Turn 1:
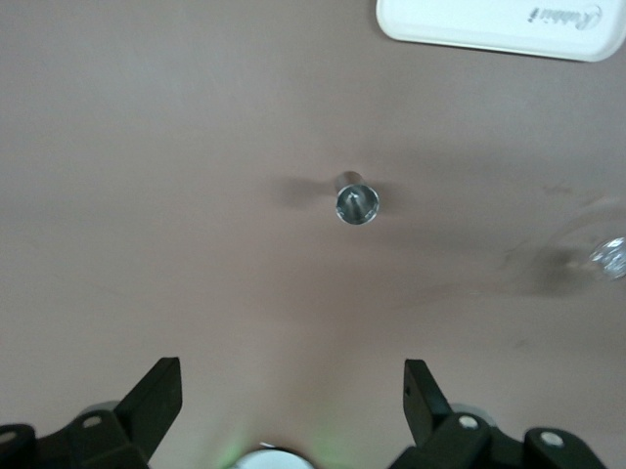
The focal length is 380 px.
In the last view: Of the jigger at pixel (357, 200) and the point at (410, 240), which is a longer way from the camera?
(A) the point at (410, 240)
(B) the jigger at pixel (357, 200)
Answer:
(A) the point at (410, 240)
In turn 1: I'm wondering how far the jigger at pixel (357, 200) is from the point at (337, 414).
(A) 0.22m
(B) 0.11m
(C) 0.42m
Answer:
(C) 0.42m
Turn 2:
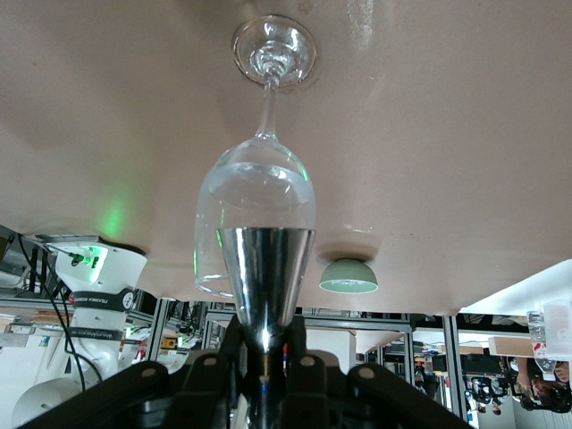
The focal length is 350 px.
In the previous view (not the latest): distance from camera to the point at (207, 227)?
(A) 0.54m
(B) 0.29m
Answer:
(A) 0.54m
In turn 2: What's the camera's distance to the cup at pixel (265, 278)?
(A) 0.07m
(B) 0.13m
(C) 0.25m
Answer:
(B) 0.13m
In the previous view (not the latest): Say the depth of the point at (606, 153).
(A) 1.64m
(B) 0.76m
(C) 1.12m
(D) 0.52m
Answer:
(D) 0.52m
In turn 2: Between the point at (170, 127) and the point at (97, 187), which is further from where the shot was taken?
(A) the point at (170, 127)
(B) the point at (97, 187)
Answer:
(B) the point at (97, 187)
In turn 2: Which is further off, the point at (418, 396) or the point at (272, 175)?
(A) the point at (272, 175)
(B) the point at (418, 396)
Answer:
(A) the point at (272, 175)
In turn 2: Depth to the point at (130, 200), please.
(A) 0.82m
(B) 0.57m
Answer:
(B) 0.57m
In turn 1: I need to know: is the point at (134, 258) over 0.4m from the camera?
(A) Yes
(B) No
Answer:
(A) Yes
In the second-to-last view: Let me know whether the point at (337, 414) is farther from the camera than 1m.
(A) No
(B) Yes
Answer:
(A) No
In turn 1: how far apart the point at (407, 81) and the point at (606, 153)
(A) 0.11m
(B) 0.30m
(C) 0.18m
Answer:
(B) 0.30m
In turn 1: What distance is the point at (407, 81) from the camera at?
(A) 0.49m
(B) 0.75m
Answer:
(A) 0.49m
